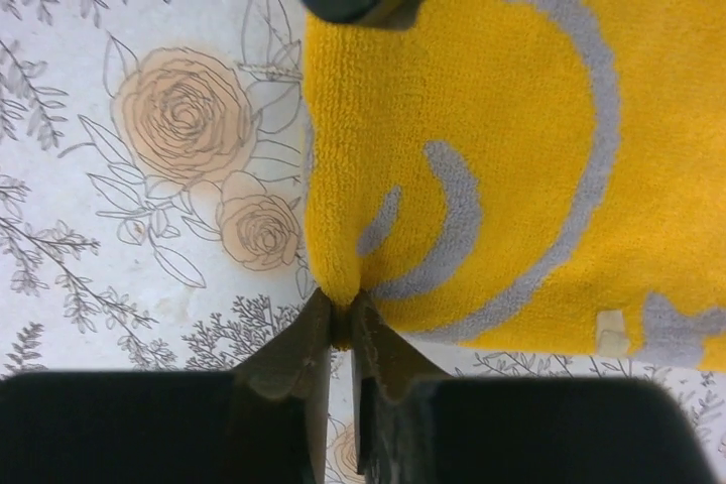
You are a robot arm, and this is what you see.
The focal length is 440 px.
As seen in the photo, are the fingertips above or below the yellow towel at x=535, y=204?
Below.
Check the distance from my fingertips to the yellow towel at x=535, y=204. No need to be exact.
7 centimeters.
